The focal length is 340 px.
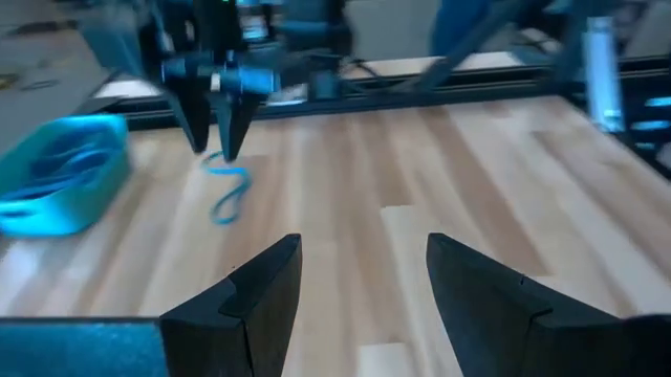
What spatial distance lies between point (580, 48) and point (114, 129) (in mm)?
629

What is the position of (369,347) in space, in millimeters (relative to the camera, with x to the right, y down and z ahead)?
(24, 116, 253)

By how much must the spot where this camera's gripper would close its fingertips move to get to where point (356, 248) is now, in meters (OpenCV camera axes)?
(0.008, 0.035, 0.213)

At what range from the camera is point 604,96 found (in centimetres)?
44.9

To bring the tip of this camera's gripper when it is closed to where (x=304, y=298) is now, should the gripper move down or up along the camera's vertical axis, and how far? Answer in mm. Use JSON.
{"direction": "down", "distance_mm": 71}

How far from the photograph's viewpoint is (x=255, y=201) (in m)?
0.376

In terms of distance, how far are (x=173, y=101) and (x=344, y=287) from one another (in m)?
0.216

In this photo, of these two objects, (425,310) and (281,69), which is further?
(425,310)

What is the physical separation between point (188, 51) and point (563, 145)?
0.435 metres

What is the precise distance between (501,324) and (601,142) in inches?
18.72

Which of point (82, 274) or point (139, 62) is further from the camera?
point (82, 274)

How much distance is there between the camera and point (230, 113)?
274 millimetres

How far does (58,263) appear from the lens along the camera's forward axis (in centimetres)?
32.5

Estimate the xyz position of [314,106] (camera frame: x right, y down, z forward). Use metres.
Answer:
(-0.035, -0.126, 0.501)

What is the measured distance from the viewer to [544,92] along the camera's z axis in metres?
0.515

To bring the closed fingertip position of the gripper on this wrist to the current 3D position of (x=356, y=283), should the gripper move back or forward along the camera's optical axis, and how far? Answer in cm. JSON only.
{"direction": "forward", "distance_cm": 18.5}

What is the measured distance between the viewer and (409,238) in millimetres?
328

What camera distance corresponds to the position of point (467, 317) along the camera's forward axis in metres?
0.081

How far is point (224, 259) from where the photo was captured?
1.050 feet

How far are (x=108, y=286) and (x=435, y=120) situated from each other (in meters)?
0.431

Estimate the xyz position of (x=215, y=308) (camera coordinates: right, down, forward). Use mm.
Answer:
(-22, 21, 60)

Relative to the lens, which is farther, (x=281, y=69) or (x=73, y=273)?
(x=73, y=273)

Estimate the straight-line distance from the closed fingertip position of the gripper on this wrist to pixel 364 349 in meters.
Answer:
0.174

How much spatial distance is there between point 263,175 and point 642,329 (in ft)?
1.286

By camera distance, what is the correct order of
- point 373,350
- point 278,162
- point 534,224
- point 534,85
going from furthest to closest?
point 534,85 > point 278,162 > point 534,224 > point 373,350

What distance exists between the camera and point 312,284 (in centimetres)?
29.5

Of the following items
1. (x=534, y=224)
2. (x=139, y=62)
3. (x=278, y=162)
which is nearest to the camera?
(x=139, y=62)
